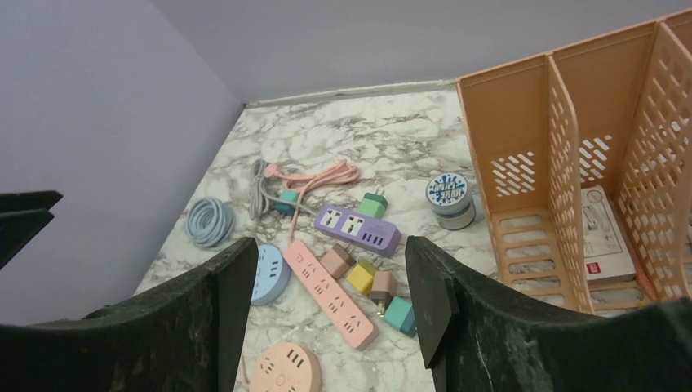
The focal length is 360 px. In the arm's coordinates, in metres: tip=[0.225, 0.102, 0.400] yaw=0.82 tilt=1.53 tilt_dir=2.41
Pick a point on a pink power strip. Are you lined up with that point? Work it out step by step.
Pink power strip: pixel (352, 322)
Where the gripper would land if it went straight down: (473, 386)
Error right in the picture ≈ -0.150 m
Error up in the picture ≈ 0.094 m
Picture right, in the arm's axes = (cos(yaw), sin(yaw)) = (cos(0.82), sin(0.82)) = (0.682, 0.731)
Picture up, in the arm's axes = (-sin(yaw), cos(yaw)) = (-0.731, 0.682)
Move = error right × picture right + error up × picture up = -0.150 × (0.682, 0.731) + 0.094 × (-0.731, 0.682) = (-0.171, -0.046) m
Goal = tip + move = (0.225, 0.102) + (-0.171, -0.046) = (0.054, 0.056) m
Length of the move = √((-0.171)² + (-0.046)²) = 0.177 m
Lined up (within 0.02 m)? 0.177 ≥ 0.02, so no
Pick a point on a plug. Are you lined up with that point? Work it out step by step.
Plug: pixel (337, 261)
Where the gripper would land if it went straight down: (473, 386)
Error right in the picture ≈ -0.173 m
Error up in the picture ≈ 0.197 m
Picture right, in the arm's axes = (cos(yaw), sin(yaw)) = (cos(0.82), sin(0.82)) = (0.682, 0.731)
Picture up, in the arm's axes = (-sin(yaw), cos(yaw)) = (-0.731, 0.682)
Move = error right × picture right + error up × picture up = -0.173 × (0.682, 0.731) + 0.197 × (-0.731, 0.682) = (-0.262, 0.008) m
Goal = tip + move = (0.225, 0.102) + (-0.262, 0.008) = (-0.037, 0.110) m
Length of the move = √((-0.262)² + 0.008²) = 0.262 m
Lined up (within 0.02 m)? 0.262 ≥ 0.02, so no
